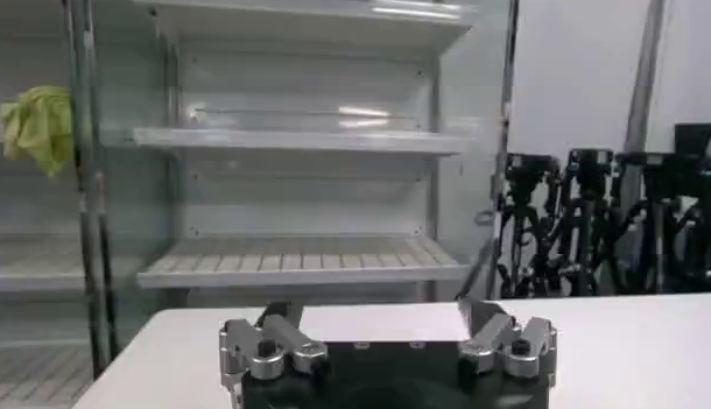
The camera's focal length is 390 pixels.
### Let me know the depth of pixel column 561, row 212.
127.6 cm.

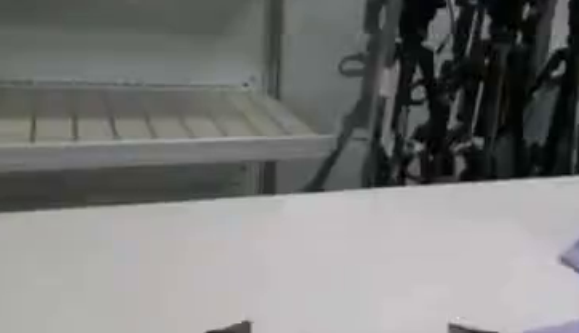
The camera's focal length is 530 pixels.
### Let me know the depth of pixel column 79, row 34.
108.2 cm.

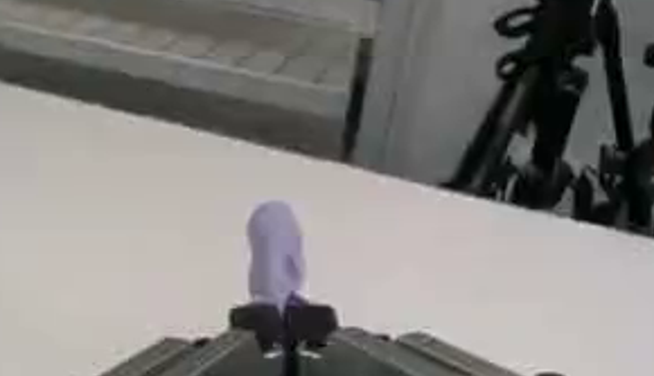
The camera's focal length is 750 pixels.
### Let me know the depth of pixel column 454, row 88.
139.7 cm.

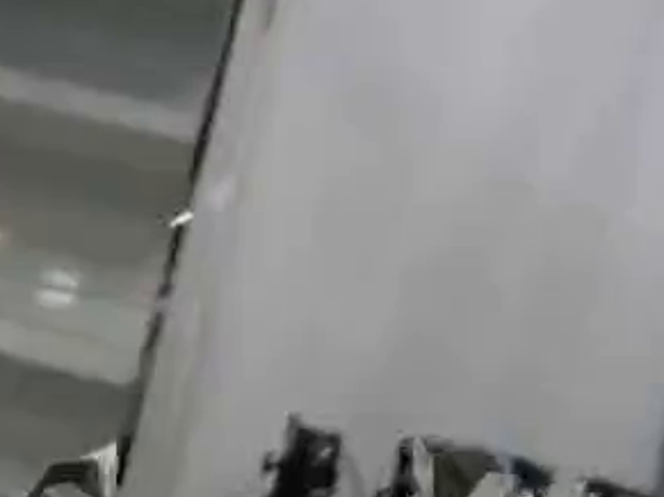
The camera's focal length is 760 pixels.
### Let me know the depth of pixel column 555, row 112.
170.6 cm.

